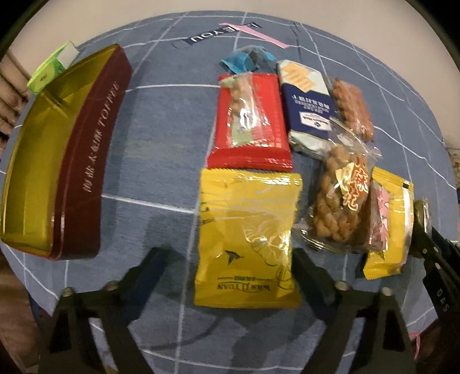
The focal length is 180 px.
The scene depth at the yellow snack packet at pixel x=246, y=209 is eleven centimetres.
The span of the yellow snack packet at pixel x=246, y=209 from edge to edge is six centimetres.
